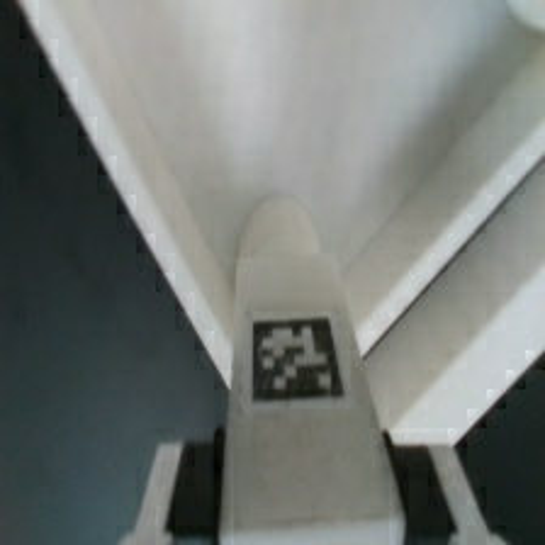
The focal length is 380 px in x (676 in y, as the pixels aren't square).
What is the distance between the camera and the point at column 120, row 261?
16.3 centimetres
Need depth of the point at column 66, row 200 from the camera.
15.5 centimetres
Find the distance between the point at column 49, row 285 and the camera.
16.3 centimetres
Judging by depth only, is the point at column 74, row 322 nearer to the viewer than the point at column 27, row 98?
no
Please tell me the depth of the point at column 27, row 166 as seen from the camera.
14.9 centimetres
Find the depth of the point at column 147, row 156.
14.8 centimetres
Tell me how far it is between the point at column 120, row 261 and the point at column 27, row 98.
4.7 centimetres
